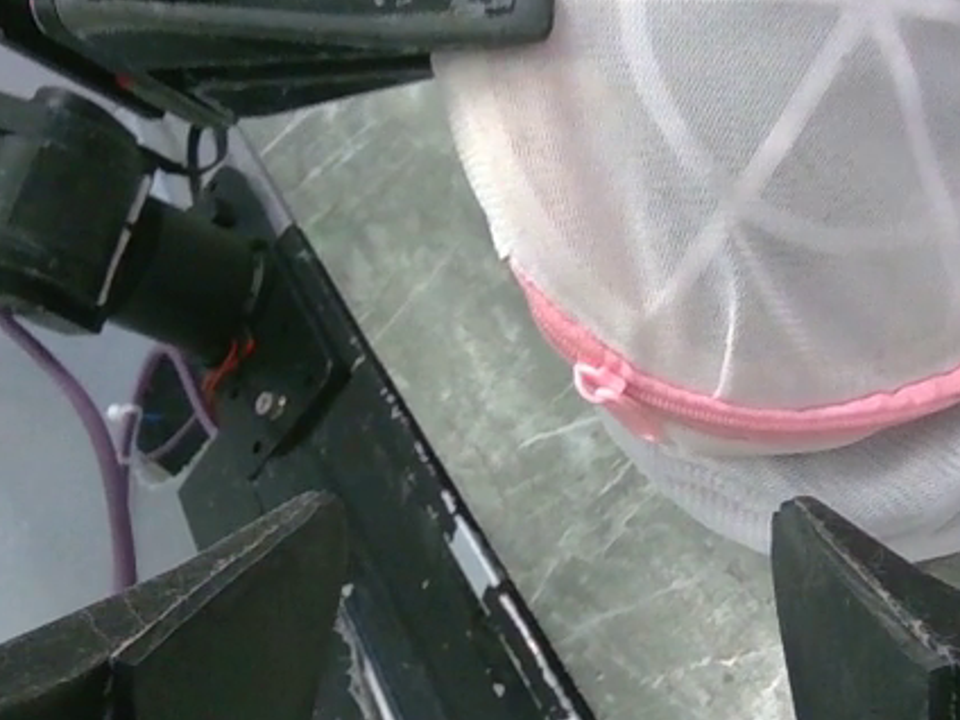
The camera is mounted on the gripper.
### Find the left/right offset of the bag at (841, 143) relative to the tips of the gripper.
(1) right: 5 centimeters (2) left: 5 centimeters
(1)

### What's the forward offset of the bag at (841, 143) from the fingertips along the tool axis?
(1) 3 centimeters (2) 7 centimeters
(2)

